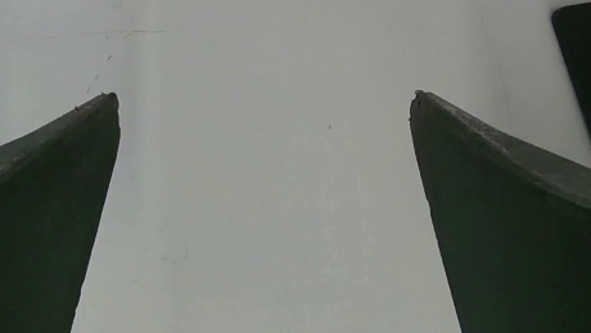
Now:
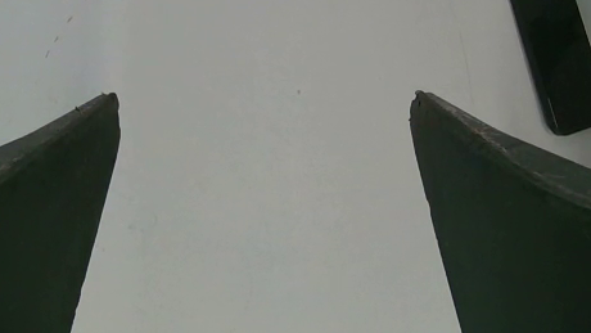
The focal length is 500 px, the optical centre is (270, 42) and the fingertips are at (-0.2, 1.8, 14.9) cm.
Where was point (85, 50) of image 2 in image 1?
[124, 85]
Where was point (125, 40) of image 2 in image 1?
[161, 75]
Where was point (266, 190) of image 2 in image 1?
[298, 225]
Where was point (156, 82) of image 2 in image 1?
[190, 115]
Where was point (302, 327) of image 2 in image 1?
out of view
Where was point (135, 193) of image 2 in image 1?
[168, 226]
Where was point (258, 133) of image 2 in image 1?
[290, 166]
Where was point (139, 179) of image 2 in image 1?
[172, 211]
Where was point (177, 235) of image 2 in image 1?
[208, 268]
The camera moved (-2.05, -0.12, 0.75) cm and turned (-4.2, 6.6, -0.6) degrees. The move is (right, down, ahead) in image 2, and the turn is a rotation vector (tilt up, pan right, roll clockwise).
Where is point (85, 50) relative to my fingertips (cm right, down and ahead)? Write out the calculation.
Same point in image 1: (124, 85)
Lens distortion: small
Corrected for the turn = (124, 85) rotated by (4.2, -6.6, 0.6) degrees = (59, 47)
Parallax in x = 59 - 85 = -26 px
Pixels from centre = 59 - 270 = -211 px
Depth = (focal length * move right - pixels from centre * move ahead) / parallax = (500 * (-2.05) - (-211) * 0.75) / (-26) = (-1025 - (-158.25)) / (-26) = -866.75 / (-26) = 33.3 cm
Right of the camera = (x - centre x) * depth / focal length = (85 - 270) * 33.3 / 500 = -12.3 cm
Down from the camera = (y - centre y) * depth / focal length = (50 - 42) * 33.3 / 500 = 0.5 cm
From the fingertips = (right, down, depth) - fingertips = (-12.3, 0.5, 33.3) - (-0.2, 1.8, 14.9) = (-12.1, -1.3, 18.4) cm
Is that point where the fingertips would close? no
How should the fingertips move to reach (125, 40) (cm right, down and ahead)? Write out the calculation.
Same point in image 1: (161, 75)
Lens distortion: small
Corrected for the turn = (161, 75) rotated by (4.2, -6.6, 0.6) degrees = (99, 37)
Parallax in x = 99 - 125 = -26 px
Pixels from centre = 99 - 270 = -171 px
Depth = (focal length * move right - pixels from centre * move ahead) / parallax = (500 * (-2.05) - (-171) * 0.75) / (-26) = (-1025 - (-128.25)) / (-26) = -896.75 / (-26) = 34.5 cm
Right of the camera = (x - centre x) * depth / focal length = (125 - 270) * 34.5 / 500 = -10.0 cm
Down from the camera = (y - centre y) * depth / focal length = (40 - 42) * 34.5 / 500 = -0.1 cm
From the fingertips = (right, down, depth) - fingertips = (-10.0, -0.1, 34.5) - (-0.2, 1.8, 14.9) = (-9.8, -1.9, 19.6) cm
Is that point where the fingertips would close? no
